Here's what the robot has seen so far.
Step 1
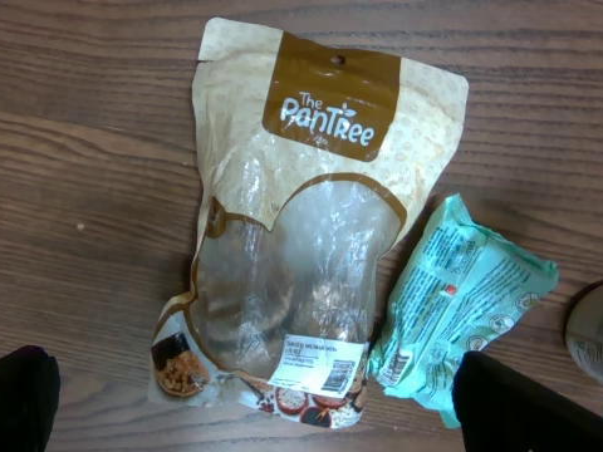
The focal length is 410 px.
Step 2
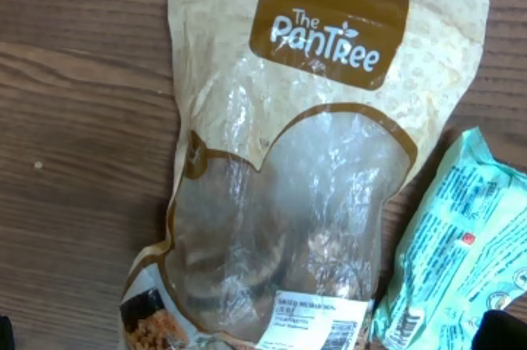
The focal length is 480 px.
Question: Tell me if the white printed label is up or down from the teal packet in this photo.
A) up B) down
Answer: B)

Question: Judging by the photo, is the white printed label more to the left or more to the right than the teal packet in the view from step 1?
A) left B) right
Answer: A)

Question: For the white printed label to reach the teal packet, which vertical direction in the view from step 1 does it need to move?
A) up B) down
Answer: A)

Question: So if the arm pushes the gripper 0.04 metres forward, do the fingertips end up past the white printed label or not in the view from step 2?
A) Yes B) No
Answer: B)

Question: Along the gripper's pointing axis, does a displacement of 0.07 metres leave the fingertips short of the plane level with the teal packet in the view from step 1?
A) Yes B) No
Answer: A)

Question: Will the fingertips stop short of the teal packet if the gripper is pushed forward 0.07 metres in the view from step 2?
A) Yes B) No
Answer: A)

